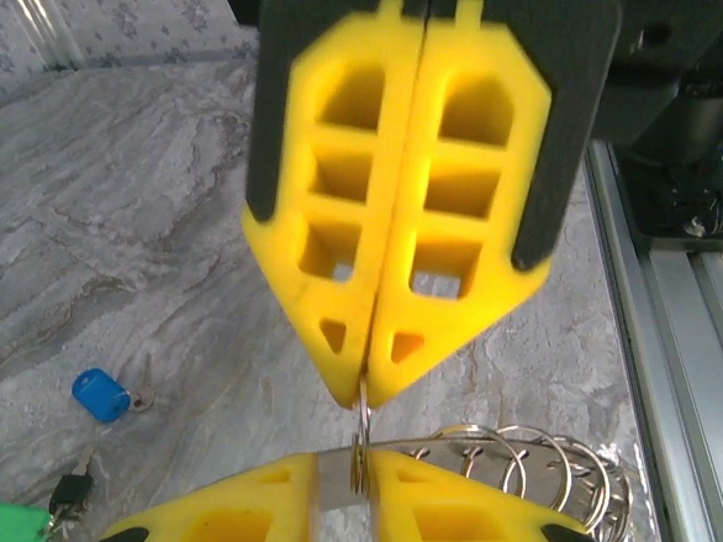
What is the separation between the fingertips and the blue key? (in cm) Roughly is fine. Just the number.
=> 25
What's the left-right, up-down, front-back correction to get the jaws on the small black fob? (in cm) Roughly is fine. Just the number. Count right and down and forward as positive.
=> (-14, +13, +11)
